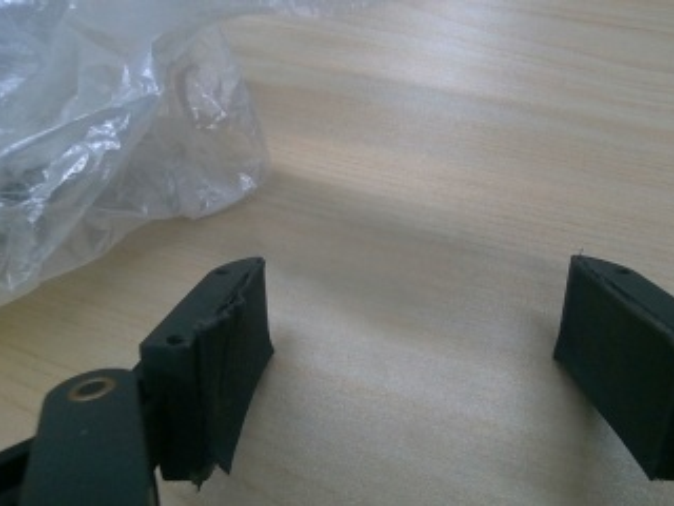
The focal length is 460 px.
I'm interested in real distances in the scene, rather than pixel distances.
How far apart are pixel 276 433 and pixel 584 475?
8.0 cm

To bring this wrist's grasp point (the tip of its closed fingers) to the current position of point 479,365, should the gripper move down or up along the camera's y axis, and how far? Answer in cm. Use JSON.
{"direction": "down", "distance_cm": 2.6}

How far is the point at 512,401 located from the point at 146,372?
0.10 metres

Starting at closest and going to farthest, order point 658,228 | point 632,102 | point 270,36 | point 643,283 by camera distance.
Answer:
point 643,283 → point 658,228 → point 632,102 → point 270,36

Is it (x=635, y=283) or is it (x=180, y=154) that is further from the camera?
(x=180, y=154)

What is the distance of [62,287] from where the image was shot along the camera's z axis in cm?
15.7

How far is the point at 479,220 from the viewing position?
156 mm

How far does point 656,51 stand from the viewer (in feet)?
0.65

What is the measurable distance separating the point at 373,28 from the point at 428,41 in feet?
0.10

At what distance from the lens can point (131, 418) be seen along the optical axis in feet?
0.20

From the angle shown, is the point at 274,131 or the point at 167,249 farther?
the point at 274,131

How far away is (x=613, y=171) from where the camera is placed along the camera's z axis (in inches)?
6.37

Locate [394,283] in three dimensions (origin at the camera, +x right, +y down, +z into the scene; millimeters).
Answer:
(19, 10, 146)

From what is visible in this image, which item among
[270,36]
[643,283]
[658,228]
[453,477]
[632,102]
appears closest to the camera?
[643,283]

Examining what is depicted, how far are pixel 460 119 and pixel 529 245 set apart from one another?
64 millimetres

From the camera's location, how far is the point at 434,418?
0.403 feet

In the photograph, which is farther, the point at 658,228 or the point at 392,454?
the point at 658,228

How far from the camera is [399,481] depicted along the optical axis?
115mm

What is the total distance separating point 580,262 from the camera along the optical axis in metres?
0.09

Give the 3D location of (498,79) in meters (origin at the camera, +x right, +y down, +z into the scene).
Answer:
(0.071, -0.076, 0.195)

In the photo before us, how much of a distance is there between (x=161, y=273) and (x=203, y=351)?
0.300 ft

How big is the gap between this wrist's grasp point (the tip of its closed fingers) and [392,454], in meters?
0.05

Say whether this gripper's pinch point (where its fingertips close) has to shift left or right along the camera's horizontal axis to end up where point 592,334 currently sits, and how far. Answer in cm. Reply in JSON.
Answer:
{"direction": "right", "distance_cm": 3.3}

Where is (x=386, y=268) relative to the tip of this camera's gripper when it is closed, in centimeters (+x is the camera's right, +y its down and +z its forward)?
(-0.1, -0.1, 3.8)

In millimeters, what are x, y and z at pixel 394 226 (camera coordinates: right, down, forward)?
(20, -9, 158)

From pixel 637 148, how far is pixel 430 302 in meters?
0.11

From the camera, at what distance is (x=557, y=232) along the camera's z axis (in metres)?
0.15
